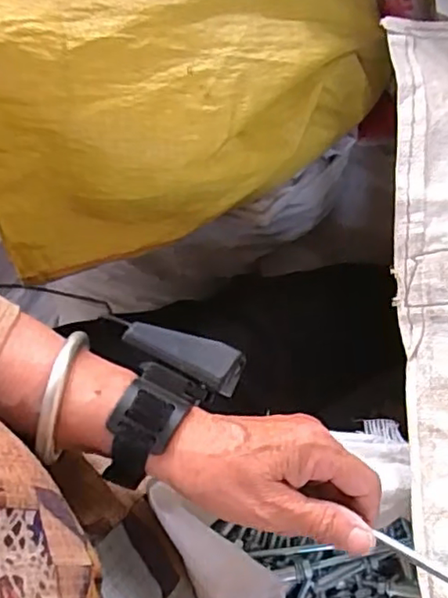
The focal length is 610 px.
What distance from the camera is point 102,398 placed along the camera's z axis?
0.34m

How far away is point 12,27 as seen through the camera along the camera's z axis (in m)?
0.43

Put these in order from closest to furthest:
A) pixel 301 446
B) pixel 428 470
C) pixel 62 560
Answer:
pixel 62 560, pixel 301 446, pixel 428 470

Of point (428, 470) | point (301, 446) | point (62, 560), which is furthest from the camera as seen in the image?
point (428, 470)

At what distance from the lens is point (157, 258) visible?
68.5cm

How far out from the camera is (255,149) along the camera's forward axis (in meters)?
0.52

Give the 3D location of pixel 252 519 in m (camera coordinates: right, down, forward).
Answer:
(0.017, 0.118, 0.316)

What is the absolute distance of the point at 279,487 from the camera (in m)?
0.32

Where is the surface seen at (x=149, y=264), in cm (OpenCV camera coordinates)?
(-7.8, -3.6, 69.9)

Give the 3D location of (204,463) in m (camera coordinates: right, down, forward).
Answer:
(-0.008, 0.089, 0.322)

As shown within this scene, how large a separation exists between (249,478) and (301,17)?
0.41 m

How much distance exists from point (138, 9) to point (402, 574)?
1.686 feet

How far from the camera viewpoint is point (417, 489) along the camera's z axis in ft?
1.24

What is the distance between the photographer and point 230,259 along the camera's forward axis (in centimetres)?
68.6

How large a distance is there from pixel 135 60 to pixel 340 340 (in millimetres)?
351

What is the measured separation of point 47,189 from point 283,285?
0.763ft

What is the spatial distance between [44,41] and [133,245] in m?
0.18

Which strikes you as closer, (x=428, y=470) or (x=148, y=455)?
(x=148, y=455)

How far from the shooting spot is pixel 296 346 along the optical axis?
1.909 ft

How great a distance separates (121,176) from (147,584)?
11.73 inches

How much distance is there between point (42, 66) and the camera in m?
0.44

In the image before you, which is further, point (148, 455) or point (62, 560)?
point (148, 455)
